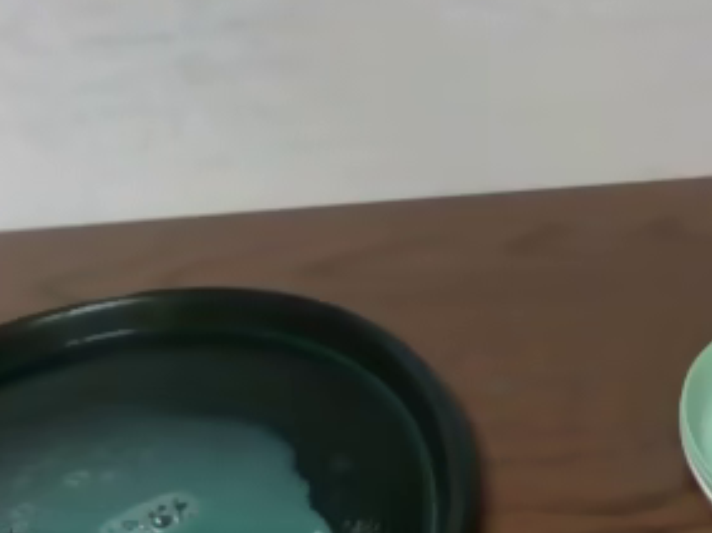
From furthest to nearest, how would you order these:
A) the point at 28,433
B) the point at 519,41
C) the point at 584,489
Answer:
the point at 519,41 → the point at 28,433 → the point at 584,489

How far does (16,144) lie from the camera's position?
25.48 inches

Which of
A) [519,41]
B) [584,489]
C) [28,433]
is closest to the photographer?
[584,489]

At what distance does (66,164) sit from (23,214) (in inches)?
2.45

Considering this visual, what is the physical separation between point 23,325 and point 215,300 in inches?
4.31

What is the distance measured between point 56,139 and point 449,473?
0.445 metres

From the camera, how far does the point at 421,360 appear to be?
1.411 ft

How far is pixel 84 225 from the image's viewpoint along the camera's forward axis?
0.671 m

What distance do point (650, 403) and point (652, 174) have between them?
0.867ft

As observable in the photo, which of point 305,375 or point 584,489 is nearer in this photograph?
point 584,489

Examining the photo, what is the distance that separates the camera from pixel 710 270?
0.466m

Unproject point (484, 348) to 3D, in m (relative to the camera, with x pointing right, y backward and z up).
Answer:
(0.069, -0.431, -0.044)

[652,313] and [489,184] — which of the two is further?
[489,184]

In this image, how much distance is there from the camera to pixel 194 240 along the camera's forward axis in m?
0.615

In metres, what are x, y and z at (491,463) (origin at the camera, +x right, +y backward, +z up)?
(0.060, -0.349, -0.086)

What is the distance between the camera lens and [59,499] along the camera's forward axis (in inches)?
14.71

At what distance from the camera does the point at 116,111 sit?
62.2cm

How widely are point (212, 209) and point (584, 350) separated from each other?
339mm

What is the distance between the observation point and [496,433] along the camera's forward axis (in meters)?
0.368

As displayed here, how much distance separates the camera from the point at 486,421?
0.376 meters

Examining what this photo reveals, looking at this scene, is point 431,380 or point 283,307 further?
point 283,307

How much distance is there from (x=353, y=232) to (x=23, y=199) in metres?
0.273

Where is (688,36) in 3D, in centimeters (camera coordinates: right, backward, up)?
(22.3, -53.5, 15.4)
